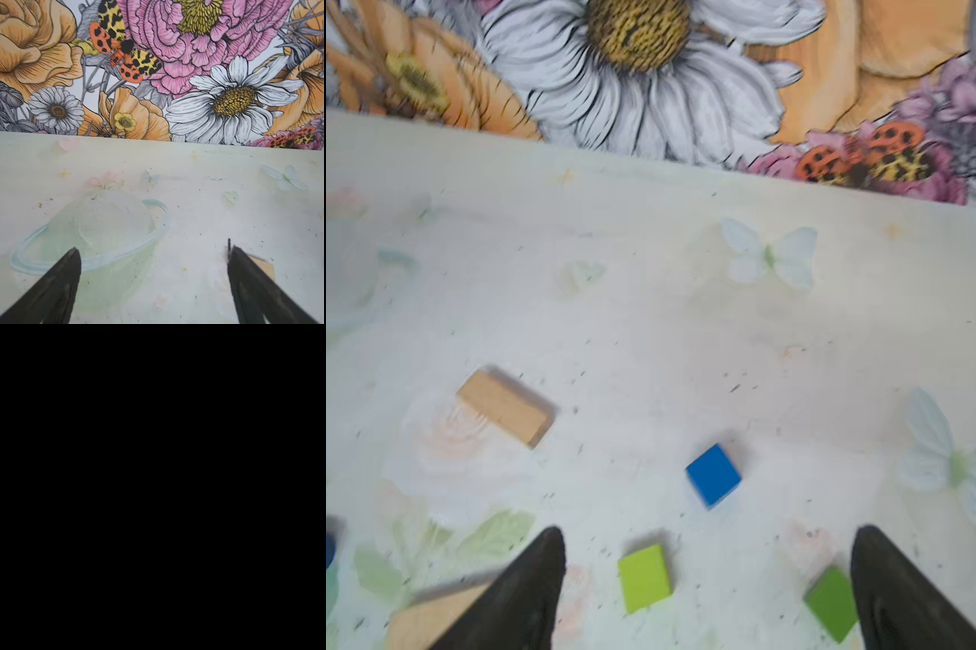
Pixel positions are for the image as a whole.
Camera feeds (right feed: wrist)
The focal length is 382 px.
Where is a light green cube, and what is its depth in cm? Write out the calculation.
Location: (645, 578)
Edges: (620, 584), (668, 572)
Size in the image = √((668 − 620)² + (584 − 572)²) = 49 px
True size ≈ 3.2 cm
Distance = focal length × true size / size in the image = 382 × 3.2 / 49 = 24.9 cm
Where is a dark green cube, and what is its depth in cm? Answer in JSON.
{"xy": [832, 602], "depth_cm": 25.1}
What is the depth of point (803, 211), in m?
0.431
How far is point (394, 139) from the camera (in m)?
0.462
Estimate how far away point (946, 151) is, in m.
0.417
